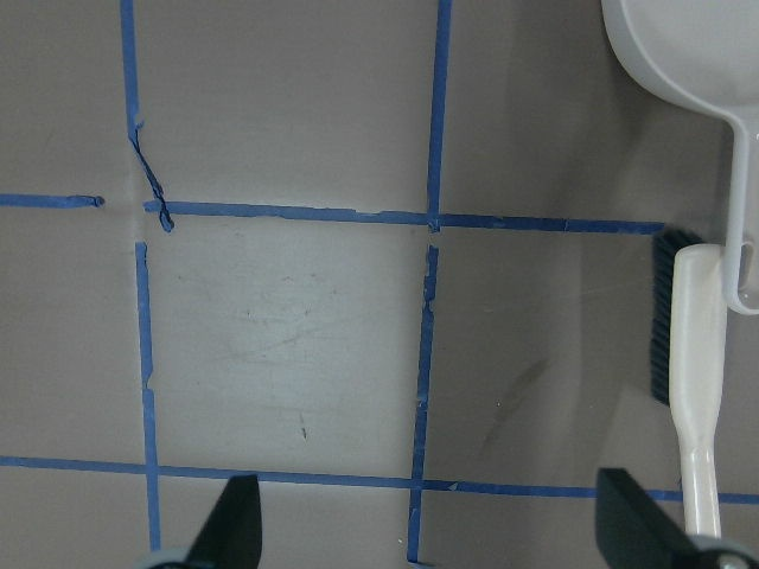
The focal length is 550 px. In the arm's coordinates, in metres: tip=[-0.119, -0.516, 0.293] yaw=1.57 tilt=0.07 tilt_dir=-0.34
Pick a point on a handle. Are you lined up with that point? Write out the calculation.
Handle: pixel (700, 308)
Going straight down, the gripper lands at: (408, 291)
Error right in the picture ≈ 0.212 m
Error up in the picture ≈ -0.006 m
Picture right, in the arm's axes = (cos(yaw), sin(yaw)) = (cos(1.57), sin(1.57)) = (0.001, 1.000)
Picture up, in the arm's axes = (-sin(yaw), cos(yaw)) = (-1.000, 0.001)
Move = error right × picture right + error up × picture up = 0.212 × (0.001, 1.000) + (-0.006) × (-1.000, 0.001) = (0.006, 0.212) m
Target = tip + move = (-0.119, -0.516) + (0.006, 0.212) = (-0.113, -0.304) m
Length of the move = √(0.006² + 0.212²) = 0.212 m
Lined up (within 0.02 m)? 0.212 ≥ 0.02, so no
